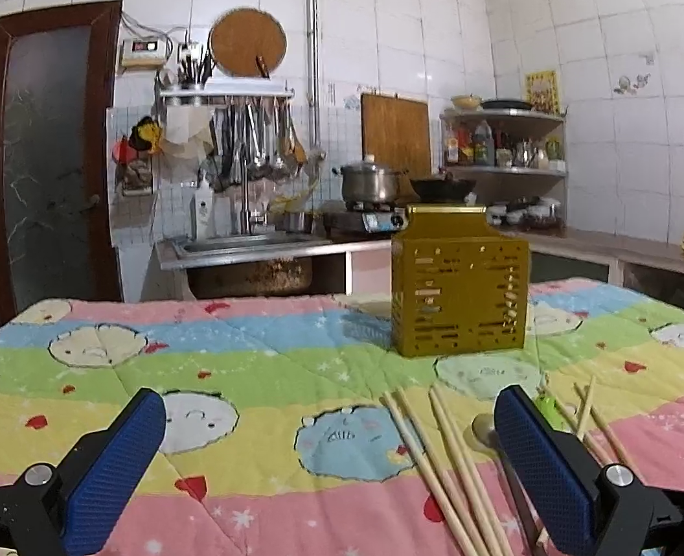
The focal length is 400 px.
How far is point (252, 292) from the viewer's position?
51.49 inches

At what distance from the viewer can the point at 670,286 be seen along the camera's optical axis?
4.485ft

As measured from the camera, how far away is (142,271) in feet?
5.150

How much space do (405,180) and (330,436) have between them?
1.892 meters

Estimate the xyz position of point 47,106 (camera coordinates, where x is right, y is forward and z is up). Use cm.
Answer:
(-124.2, 124.4, 73.4)

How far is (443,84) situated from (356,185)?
1.096 metres

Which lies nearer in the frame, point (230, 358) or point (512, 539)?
point (512, 539)

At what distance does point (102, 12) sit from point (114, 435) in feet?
6.385

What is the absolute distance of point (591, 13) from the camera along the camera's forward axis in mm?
1564

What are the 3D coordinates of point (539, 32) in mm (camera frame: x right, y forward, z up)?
(1235, 1918, 1511)

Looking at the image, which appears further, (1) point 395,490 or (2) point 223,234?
(2) point 223,234

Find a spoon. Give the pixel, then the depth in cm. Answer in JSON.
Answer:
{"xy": [484, 428], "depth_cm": 27.6}

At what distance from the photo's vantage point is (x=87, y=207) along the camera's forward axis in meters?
1.414

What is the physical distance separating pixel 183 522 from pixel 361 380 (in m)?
0.222

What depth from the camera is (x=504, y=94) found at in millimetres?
2290

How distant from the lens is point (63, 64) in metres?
1.231

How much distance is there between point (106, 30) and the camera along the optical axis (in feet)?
4.166

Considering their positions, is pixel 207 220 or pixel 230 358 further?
pixel 207 220
